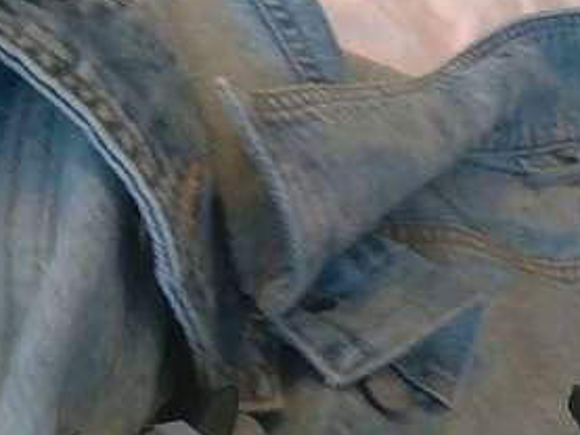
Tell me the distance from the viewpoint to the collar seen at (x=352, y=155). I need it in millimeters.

Roughly 262 mm

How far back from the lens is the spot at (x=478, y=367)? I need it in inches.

Roughly 12 in

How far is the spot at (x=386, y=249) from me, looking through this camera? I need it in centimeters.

Roughly 29 cm

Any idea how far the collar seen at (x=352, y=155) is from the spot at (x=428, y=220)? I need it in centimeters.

Roughly 9 cm

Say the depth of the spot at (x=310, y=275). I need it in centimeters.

Roughly 24 cm

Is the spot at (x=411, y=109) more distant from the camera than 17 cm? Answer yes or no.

Yes

